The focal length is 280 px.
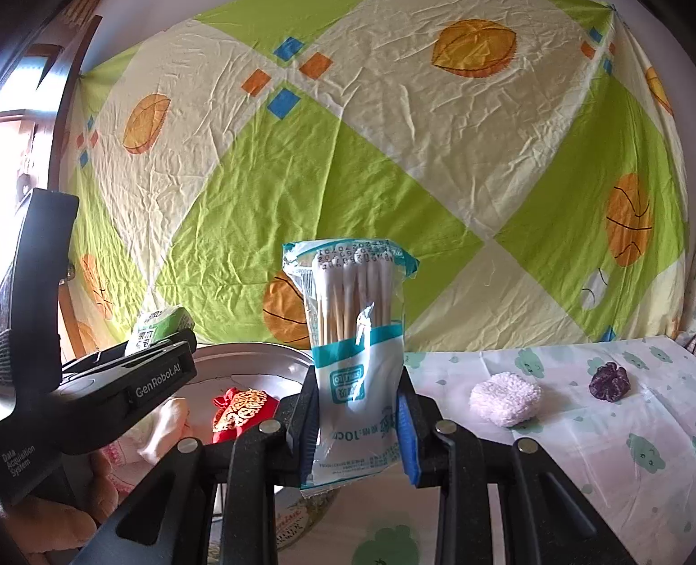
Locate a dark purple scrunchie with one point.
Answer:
(610, 382)

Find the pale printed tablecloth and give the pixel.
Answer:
[622,443]

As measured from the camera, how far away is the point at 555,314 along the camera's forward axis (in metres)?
0.349

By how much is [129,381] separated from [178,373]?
0.116 ft

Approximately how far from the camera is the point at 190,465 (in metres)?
0.052

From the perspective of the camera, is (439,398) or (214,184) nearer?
(439,398)

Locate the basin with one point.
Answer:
[262, 357]

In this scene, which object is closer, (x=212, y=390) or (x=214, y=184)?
(x=212, y=390)

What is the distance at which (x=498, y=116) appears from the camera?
27.9cm

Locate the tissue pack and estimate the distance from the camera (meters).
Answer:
(161, 328), 0.163 meters

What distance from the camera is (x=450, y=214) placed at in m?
0.327

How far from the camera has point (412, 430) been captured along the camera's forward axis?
0.242 ft

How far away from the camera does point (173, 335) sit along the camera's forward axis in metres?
0.156

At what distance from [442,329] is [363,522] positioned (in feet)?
0.987

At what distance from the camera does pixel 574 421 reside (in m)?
0.195

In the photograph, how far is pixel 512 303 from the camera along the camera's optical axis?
1.198 ft

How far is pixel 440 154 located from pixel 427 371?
0.942ft

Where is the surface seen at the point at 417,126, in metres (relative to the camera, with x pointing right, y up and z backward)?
(0.085, 0.197, -0.301)

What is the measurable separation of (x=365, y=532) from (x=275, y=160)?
1.357ft

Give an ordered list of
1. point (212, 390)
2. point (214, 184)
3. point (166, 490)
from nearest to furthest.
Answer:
point (166, 490)
point (212, 390)
point (214, 184)

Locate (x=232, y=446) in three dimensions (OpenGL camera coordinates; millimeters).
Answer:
(-36, -49, -68)
